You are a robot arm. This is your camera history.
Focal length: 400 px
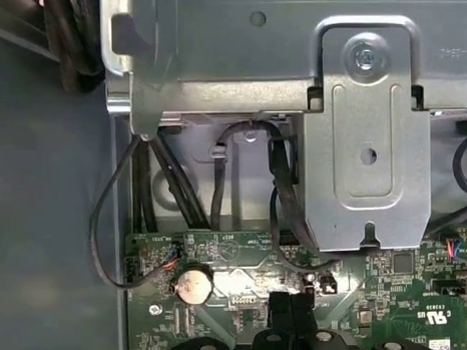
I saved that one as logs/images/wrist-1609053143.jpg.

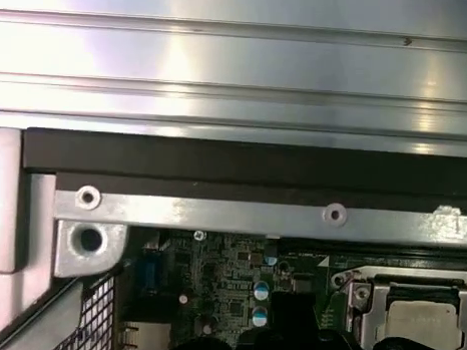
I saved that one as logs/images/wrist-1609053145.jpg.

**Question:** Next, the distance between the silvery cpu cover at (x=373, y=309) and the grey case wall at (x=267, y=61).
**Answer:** 161mm.

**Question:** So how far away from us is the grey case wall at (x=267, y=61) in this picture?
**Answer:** 249mm.

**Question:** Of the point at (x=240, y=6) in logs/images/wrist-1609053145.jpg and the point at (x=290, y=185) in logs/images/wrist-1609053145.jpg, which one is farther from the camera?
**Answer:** The point at (x=240, y=6) in logs/images/wrist-1609053145.jpg.

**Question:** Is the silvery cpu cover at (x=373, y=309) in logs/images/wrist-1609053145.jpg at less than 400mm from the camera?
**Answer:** Yep.

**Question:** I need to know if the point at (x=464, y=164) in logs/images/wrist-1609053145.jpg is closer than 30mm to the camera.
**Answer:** Nope.

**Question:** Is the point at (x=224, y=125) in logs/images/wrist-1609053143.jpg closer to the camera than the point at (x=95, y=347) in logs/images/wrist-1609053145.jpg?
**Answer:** Nope.

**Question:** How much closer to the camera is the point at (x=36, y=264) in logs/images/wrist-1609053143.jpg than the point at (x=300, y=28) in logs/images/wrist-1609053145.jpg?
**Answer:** 98mm.

